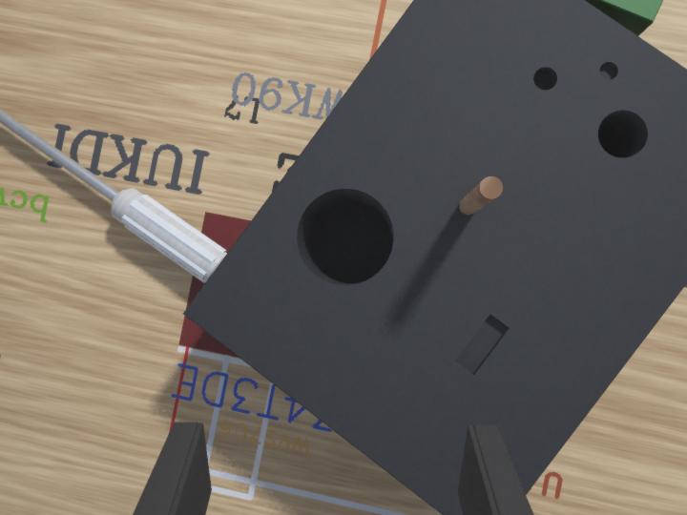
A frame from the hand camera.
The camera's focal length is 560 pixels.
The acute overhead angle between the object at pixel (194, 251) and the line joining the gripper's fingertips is 34 degrees.
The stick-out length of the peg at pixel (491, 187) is 0.049 m.
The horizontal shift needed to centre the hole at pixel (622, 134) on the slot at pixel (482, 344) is 0.098 m.
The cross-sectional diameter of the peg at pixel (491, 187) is 0.007 m.
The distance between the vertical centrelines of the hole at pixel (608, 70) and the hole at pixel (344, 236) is 0.121 m.
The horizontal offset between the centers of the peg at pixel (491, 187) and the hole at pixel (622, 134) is 0.065 m.
